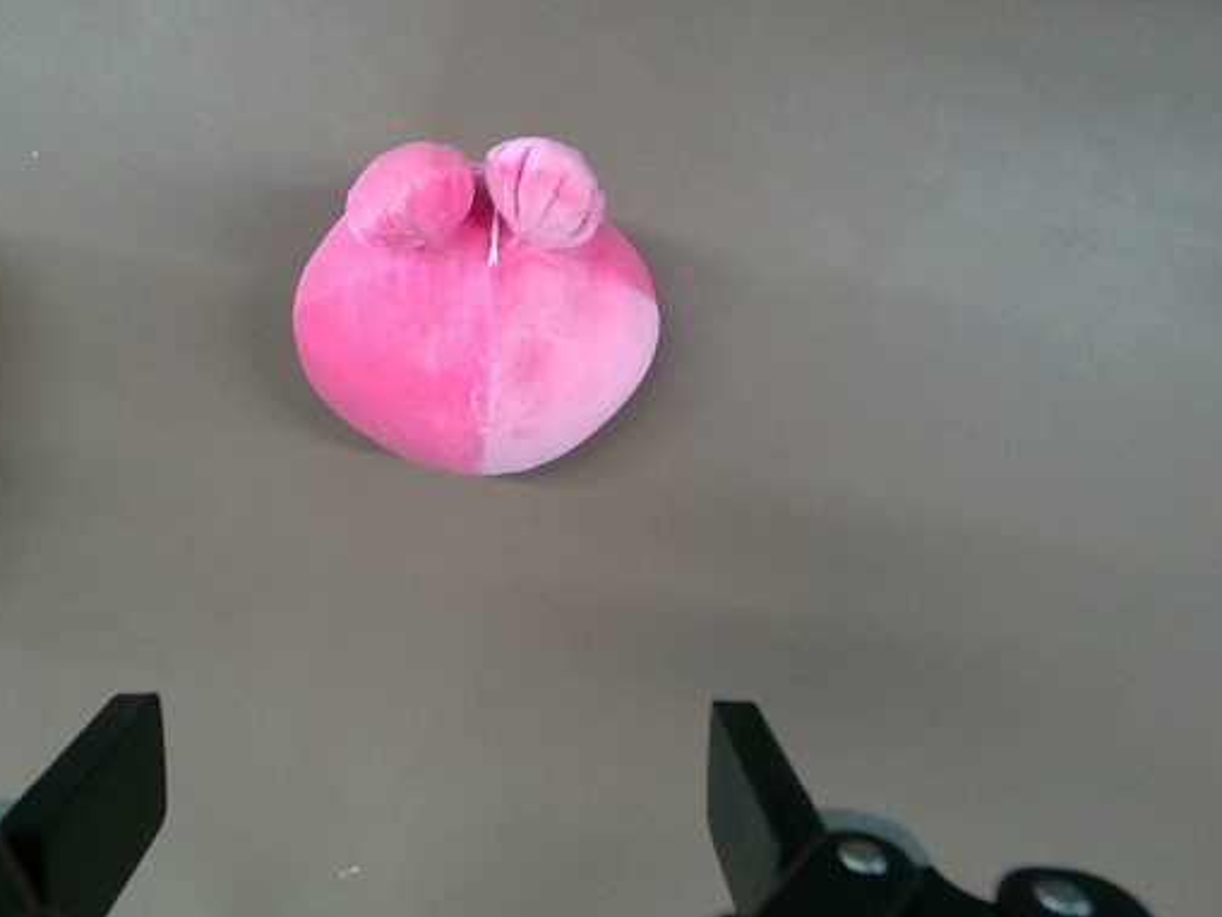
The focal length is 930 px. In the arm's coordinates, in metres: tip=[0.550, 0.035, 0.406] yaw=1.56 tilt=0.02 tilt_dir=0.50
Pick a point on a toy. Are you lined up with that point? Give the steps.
Toy: pixel (478, 320)
Spot straight below the gripper: (473, 431)
Error right in the picture ≈ 0.003 m
Error up in the picture ≈ 0.053 m
Picture right, in the arm's axes = (cos(yaw), sin(yaw)) = (cos(1.56), sin(1.56)) = (0.011, 1.000)
Picture up, in the arm's axes = (-sin(yaw), cos(yaw)) = (-1.000, 0.011)
Move = error right · picture right + error up · picture up = 0.003 · (0.011, 1.000) + 0.053 · (-1.000, 0.011) = (-0.053, 0.004) m
Goal = tip + move = (0.550, 0.035) + (-0.053, 0.004) = (0.497, 0.039) m
Distance to move = √((-0.053)² + 0.004²) = 0.053 m
Lined up (within 0.02 m)? 0.053 ≥ 0.02, so no
